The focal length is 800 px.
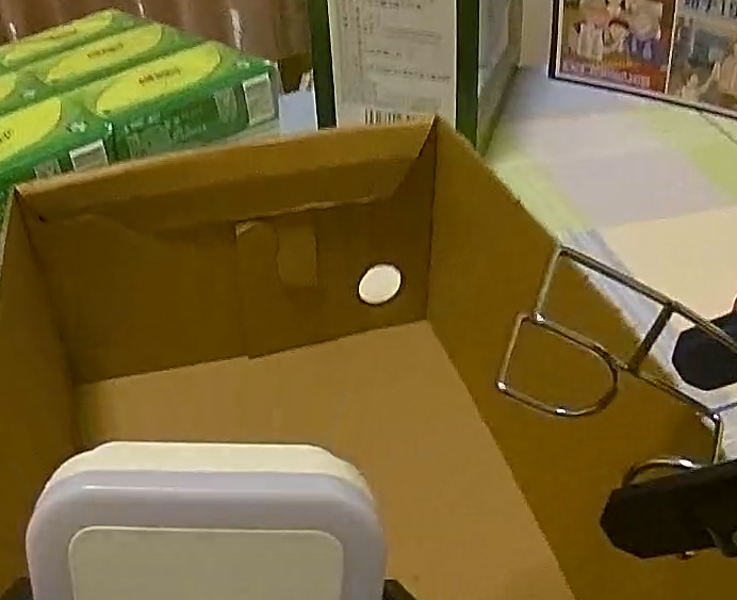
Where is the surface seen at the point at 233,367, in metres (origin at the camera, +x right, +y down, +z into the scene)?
(-0.073, 0.036, 0.428)

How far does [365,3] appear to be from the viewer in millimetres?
535

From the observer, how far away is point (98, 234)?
0.365m

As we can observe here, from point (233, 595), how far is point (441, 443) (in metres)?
0.271

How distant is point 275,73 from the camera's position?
536mm

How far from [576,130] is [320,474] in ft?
1.993

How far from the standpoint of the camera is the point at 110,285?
38.4 cm

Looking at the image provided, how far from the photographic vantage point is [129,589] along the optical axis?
12.3cm

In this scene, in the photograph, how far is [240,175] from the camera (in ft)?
1.210

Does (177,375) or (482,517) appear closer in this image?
(482,517)

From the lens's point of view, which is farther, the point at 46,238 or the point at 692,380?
the point at 46,238

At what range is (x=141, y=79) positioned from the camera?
1.697ft

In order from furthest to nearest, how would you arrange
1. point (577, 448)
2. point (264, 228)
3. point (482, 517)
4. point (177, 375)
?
point (177, 375) → point (264, 228) → point (482, 517) → point (577, 448)

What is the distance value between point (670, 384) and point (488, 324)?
0.144 metres

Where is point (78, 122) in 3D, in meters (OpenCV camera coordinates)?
(-0.176, -0.115, 0.466)

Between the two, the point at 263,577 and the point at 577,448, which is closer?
the point at 263,577

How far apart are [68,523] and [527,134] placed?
60.1 centimetres

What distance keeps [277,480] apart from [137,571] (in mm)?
28

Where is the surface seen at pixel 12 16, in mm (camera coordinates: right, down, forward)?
(-615, -533, 1274)

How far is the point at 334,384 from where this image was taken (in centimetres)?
42.0

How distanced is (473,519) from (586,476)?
0.069 meters

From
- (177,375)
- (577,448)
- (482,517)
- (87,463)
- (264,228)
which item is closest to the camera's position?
(87,463)

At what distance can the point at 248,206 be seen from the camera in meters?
0.379
